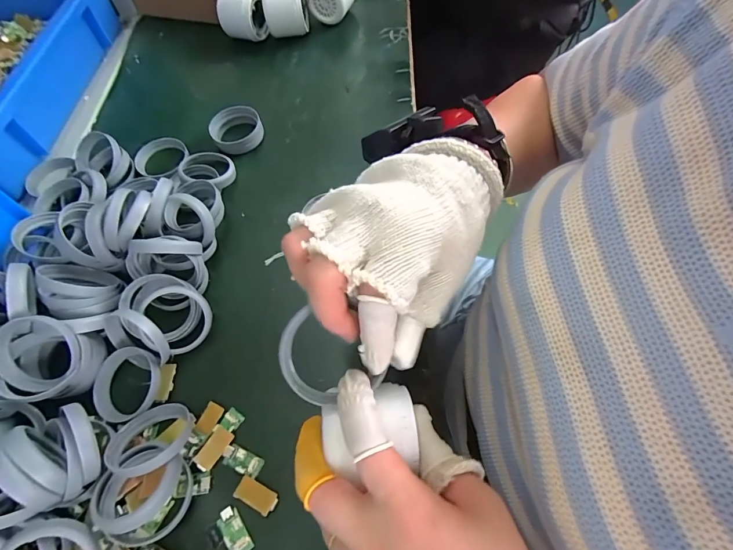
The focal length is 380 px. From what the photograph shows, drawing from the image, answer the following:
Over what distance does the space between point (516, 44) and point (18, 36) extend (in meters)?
0.861

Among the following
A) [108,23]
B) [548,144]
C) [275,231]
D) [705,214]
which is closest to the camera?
[705,214]

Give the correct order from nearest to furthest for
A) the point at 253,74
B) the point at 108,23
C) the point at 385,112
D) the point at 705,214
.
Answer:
the point at 705,214
the point at 385,112
the point at 253,74
the point at 108,23

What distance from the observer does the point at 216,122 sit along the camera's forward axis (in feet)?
1.465

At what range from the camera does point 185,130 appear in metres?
0.466

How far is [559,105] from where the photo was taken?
0.949 ft

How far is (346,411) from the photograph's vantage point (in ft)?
0.608

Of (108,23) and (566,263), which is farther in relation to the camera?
(108,23)

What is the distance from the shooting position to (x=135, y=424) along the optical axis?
0.300 m

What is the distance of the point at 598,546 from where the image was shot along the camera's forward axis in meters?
0.161

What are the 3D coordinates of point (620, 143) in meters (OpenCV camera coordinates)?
(0.136, -0.071, 0.201)

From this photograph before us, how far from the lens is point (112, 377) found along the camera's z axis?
1.066 ft

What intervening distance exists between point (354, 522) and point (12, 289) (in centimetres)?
32.6

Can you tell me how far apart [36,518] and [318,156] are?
394 mm

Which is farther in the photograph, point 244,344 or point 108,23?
point 108,23

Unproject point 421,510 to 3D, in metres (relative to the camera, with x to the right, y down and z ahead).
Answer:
(0.024, 0.104, 0.165)

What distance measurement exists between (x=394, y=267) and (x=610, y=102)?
174 millimetres

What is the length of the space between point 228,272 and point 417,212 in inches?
9.79

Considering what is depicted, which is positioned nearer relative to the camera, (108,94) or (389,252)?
(389,252)

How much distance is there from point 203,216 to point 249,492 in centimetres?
24.6

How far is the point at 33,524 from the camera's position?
244 millimetres

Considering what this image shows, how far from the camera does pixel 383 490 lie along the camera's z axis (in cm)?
16.9

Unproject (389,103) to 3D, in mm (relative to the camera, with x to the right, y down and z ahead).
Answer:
(29, -210, 460)
